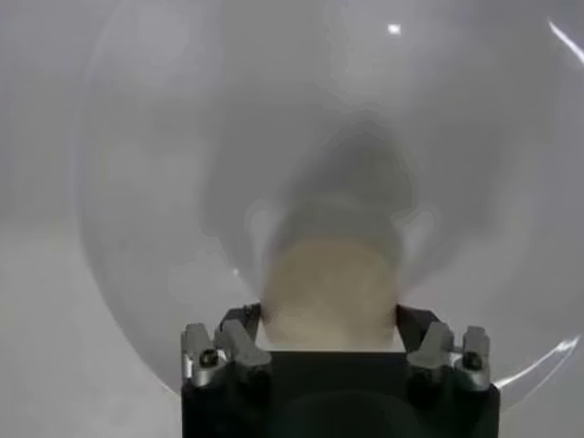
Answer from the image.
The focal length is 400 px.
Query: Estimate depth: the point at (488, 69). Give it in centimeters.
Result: Depth: 23.2 cm.
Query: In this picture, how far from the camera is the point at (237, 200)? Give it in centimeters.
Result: It's about 24.1 cm away.
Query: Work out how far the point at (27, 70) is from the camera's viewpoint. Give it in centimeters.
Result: Estimated at 23.9 cm.
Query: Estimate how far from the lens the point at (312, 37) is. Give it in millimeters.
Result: Depth: 232 mm.
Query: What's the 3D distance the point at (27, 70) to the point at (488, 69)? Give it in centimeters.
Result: Straight line: 27.3 cm.
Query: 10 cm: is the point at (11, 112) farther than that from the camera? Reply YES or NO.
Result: YES
